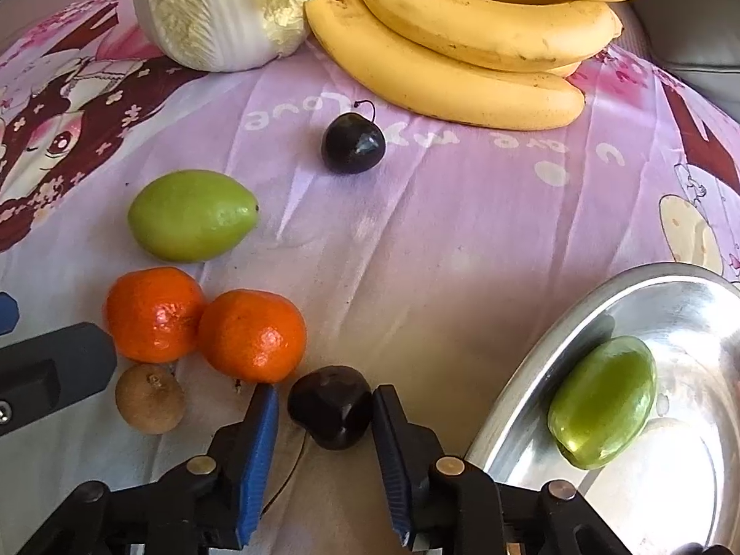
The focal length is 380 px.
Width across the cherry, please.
3 cm
